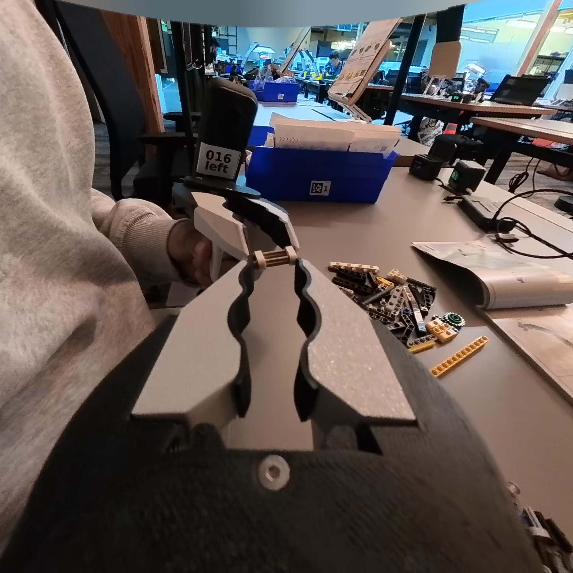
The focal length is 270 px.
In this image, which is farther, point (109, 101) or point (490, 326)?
point (109, 101)

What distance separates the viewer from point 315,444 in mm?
202

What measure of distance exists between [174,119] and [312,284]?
4.998ft

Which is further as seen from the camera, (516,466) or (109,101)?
(109,101)

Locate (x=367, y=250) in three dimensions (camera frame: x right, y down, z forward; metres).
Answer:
(0.128, -0.058, 0.439)

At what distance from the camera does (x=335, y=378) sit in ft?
0.238

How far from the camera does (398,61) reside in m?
4.483

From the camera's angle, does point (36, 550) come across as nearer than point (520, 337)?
Yes

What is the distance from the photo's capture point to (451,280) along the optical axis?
0.394 meters

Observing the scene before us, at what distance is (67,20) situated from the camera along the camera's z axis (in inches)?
28.56

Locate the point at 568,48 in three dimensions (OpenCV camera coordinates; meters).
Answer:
(4.909, -4.175, 4.972)

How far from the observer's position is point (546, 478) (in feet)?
0.672

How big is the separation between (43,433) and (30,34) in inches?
9.94

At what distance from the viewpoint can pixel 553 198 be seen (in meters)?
3.094

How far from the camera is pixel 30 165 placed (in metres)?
0.161

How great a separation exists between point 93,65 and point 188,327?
115.9 centimetres

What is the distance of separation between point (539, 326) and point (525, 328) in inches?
0.78
